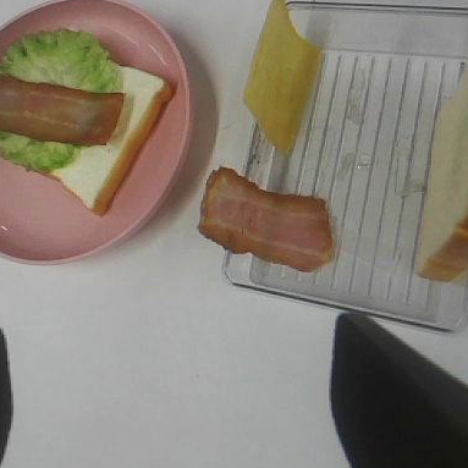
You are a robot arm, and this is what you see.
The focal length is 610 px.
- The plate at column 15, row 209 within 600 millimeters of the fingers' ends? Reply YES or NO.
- YES
